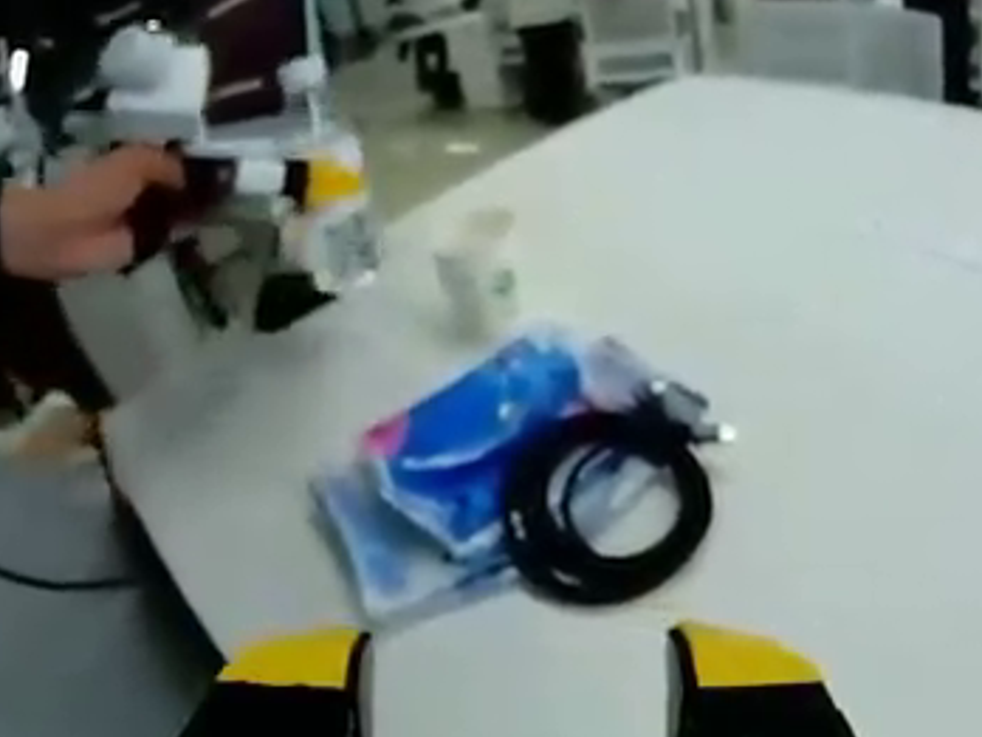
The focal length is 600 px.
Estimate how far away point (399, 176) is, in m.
3.437
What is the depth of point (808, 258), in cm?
45.0
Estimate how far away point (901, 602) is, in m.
0.212
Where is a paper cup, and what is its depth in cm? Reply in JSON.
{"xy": [475, 261], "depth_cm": 40.3}
